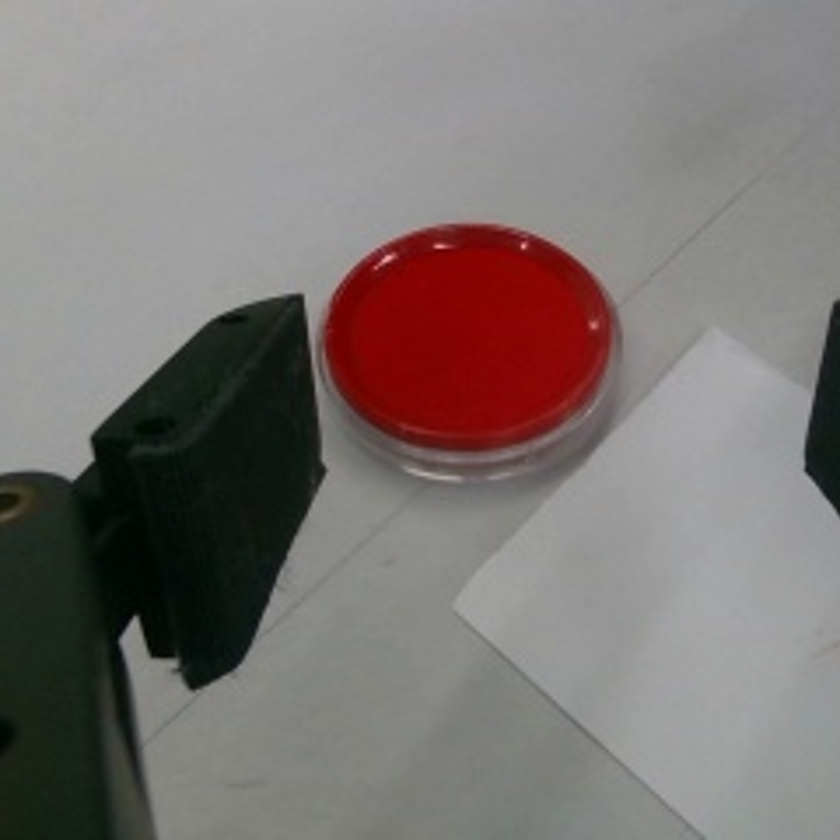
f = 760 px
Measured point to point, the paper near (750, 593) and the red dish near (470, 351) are 0.091 m apart.
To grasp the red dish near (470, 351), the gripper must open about 0.076 m.
